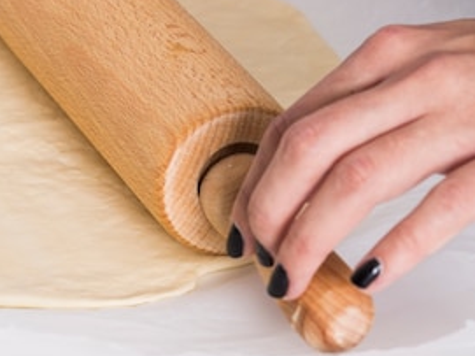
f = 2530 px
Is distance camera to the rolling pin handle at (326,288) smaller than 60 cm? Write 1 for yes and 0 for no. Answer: 0
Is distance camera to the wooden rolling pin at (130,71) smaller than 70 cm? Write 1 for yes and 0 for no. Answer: 0
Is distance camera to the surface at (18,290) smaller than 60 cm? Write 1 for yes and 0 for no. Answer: 0
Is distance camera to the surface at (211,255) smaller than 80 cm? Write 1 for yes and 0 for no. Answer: 0
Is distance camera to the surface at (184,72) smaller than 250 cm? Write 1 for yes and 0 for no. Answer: 1
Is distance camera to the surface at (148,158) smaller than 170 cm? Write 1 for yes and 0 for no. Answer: 1
